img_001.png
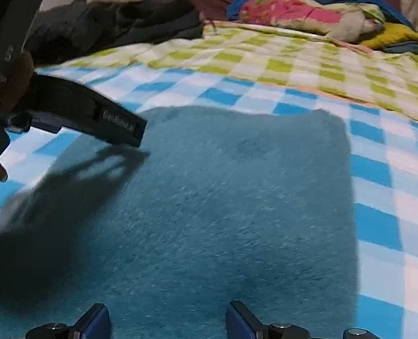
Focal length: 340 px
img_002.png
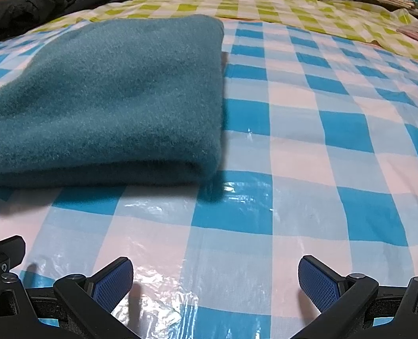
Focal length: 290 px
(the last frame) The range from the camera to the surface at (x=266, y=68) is 15.5 inches.
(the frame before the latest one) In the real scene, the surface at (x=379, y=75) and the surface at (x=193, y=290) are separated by 30.7 inches, point to point.
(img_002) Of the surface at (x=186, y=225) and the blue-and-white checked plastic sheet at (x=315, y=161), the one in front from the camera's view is the surface at (x=186, y=225).
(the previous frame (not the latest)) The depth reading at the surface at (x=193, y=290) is 6.1 inches.
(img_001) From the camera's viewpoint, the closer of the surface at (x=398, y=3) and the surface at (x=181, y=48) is the surface at (x=181, y=48).
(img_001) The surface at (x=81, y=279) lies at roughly 6.1 inches from the camera.
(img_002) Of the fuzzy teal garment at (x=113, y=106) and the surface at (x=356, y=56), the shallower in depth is the fuzzy teal garment at (x=113, y=106).
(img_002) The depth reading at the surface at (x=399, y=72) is 18.6 inches.
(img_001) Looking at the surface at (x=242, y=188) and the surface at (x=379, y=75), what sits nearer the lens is the surface at (x=242, y=188).
